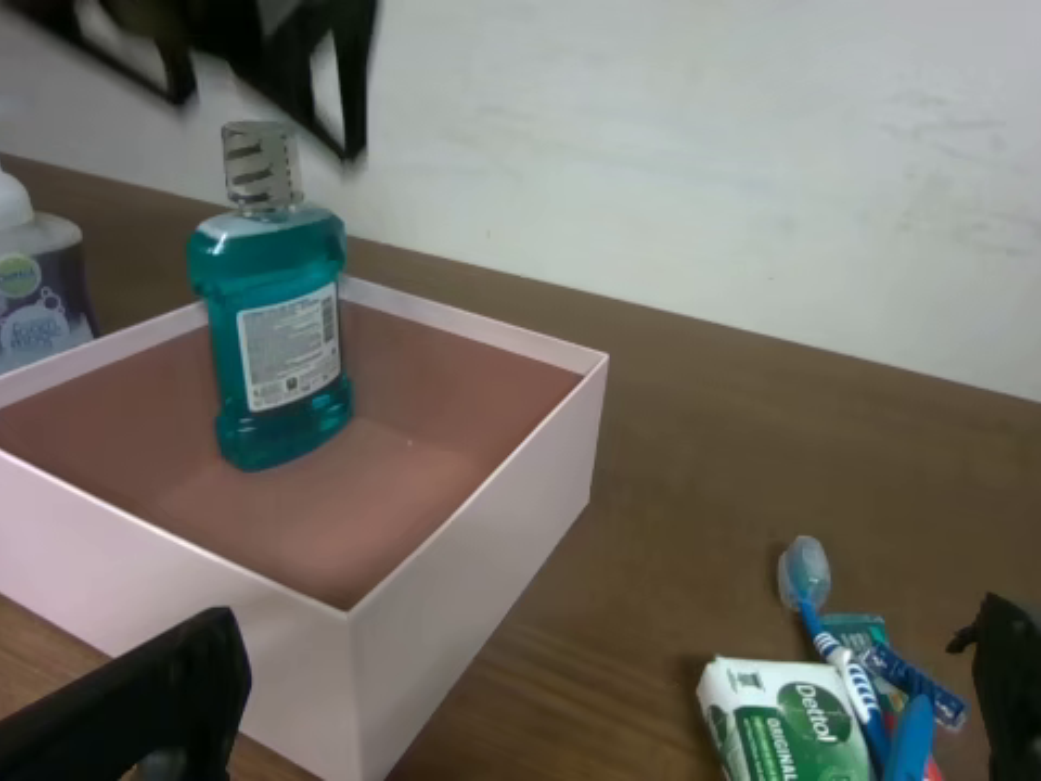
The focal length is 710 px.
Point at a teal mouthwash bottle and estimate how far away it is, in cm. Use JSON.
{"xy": [270, 248], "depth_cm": 32.4}
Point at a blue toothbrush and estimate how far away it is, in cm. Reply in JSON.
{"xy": [803, 571], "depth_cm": 33.0}
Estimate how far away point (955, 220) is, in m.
0.53
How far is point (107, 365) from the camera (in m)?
0.30
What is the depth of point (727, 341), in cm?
59.9
